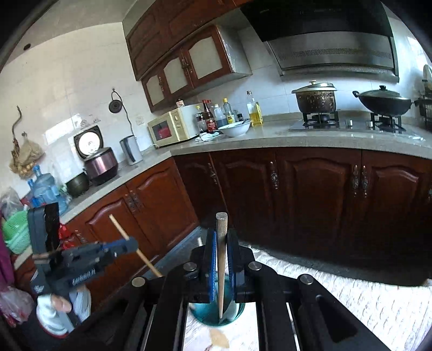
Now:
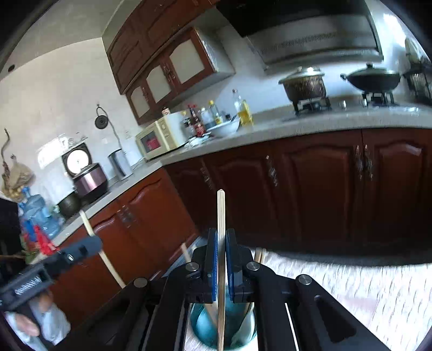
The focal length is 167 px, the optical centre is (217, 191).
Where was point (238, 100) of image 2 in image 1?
[251, 101]
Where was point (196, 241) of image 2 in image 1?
[195, 230]
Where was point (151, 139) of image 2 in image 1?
[162, 127]
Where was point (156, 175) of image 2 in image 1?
[164, 164]
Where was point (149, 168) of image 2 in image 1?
[158, 157]
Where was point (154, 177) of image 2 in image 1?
[163, 166]
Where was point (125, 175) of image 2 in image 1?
[134, 160]
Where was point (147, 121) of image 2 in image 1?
[160, 110]
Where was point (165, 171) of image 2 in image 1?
[174, 161]
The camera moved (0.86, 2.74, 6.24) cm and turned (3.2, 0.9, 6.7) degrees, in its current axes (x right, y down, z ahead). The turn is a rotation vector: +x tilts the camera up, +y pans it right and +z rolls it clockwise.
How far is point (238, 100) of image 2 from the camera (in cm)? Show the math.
In image 1: (251, 101)
Lens distortion: too large to triangulate
Estimated depth ~ 97.9 cm
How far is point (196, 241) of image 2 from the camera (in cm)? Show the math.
In image 1: (195, 230)
Lens distortion: small
Corrected for the turn = (195, 230) rotated by (-3.2, -0.9, -6.7) degrees = (197, 243)
Parallax in y = 243 - 241 = 2 px, too small to triangulate
Estimated depth ~ 141.9 cm
